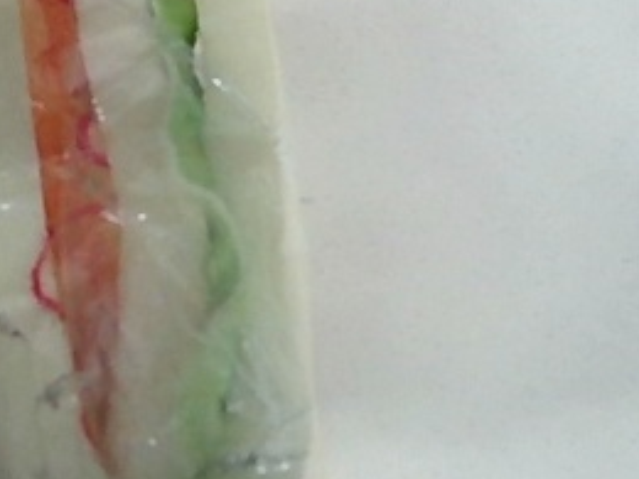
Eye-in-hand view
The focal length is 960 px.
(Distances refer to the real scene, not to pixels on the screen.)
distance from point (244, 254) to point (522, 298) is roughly 17 cm
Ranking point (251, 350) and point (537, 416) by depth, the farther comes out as point (537, 416).
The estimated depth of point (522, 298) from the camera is 27 cm.
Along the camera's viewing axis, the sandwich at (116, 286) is 11 cm out.
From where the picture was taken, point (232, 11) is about 12 cm away.
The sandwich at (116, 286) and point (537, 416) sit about 19 cm from each other.
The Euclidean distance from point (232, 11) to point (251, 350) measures 4 cm.
